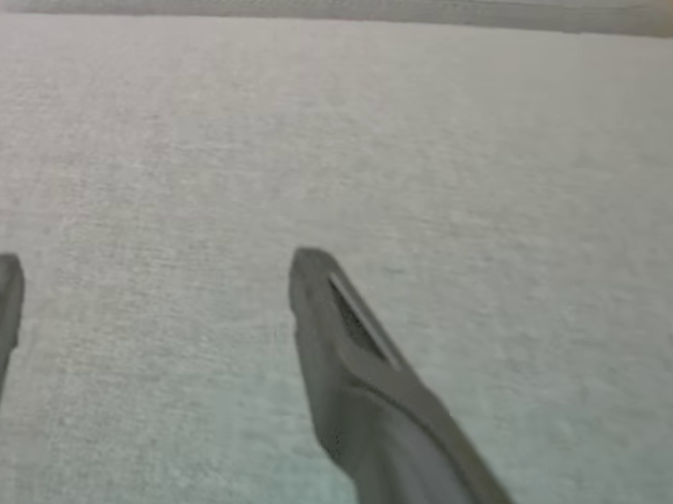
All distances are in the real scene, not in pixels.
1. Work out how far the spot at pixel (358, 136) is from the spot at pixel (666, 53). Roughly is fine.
It's about 19 centimeters.
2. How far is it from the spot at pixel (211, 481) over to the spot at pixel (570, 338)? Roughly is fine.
Straight line: 10 centimeters.
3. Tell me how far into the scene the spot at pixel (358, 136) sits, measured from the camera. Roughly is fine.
Roughly 25 centimeters.
